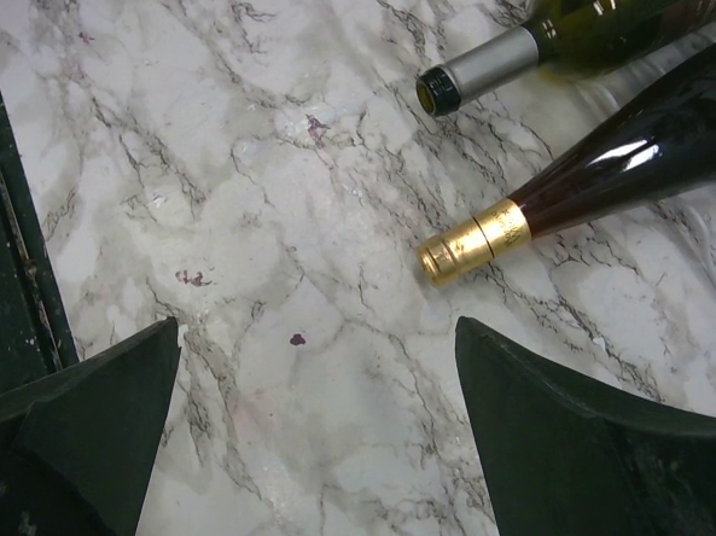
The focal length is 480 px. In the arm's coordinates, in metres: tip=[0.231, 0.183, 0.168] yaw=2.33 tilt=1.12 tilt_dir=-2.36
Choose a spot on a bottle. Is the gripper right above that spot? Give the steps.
Bottle: pixel (588, 24)
Spot straight below the gripper: (339, 360)
Error right in the picture ≈ 0.150 m
Error up in the picture ≈ 0.181 m
Picture right, in the arm's axes = (cos(yaw), sin(yaw)) = (cos(2.33), sin(2.33)) = (-0.688, 0.725)
Picture up, in the arm's axes = (-sin(yaw), cos(yaw)) = (-0.725, -0.688)
Move = error right * picture right + error up * picture up = 0.150 * (-0.688, 0.725) + 0.181 * (-0.725, -0.688) = (-0.234, -0.016) m
Goal = tip + move = (0.231, 0.183) + (-0.234, -0.016) = (-0.003, 0.167) m
Distance to move = sqrt((-0.234)^2 + (-0.016)^2) = 0.235 m
Lined up (within 0.02 m)? 0.235 >= 0.02, so no
